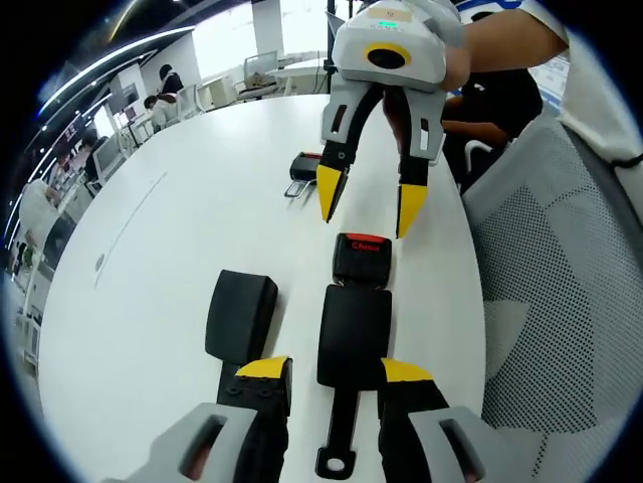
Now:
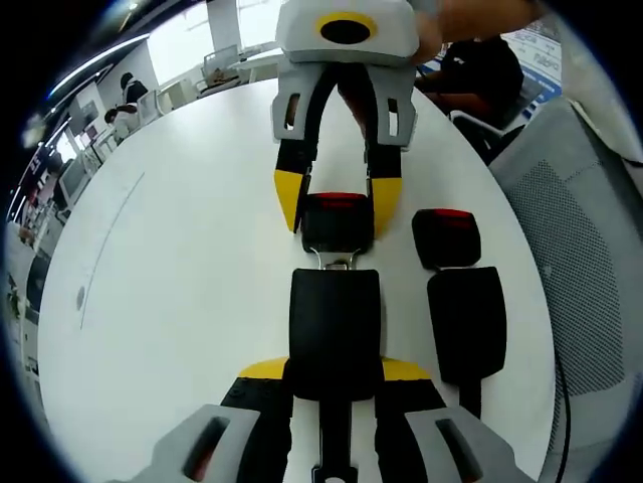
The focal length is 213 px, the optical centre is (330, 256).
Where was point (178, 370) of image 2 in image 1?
[155, 318]
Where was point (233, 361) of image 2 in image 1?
[189, 318]
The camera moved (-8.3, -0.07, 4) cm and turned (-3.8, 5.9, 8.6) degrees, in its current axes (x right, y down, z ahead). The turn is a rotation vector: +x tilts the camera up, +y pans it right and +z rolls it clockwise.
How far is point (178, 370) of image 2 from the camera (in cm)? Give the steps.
Same point in image 1: (155, 318)
Lens distortion: too large to triangulate
Estimated depth ≈ 11.9 cm
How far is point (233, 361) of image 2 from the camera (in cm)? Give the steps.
Same point in image 1: (189, 318)
Lens distortion: too large to triangulate
Estimated depth ≈ 12.7 cm
